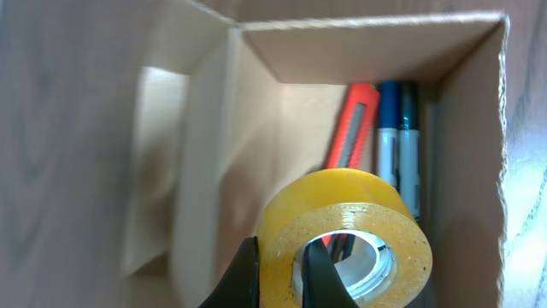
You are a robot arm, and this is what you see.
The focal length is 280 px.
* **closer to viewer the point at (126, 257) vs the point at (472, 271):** The point at (472, 271)
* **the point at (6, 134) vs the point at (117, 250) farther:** The point at (6, 134)
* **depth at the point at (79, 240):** 302 mm
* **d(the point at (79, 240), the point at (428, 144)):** 362 mm
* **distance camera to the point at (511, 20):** 214 mm
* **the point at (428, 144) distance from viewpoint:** 220 mm
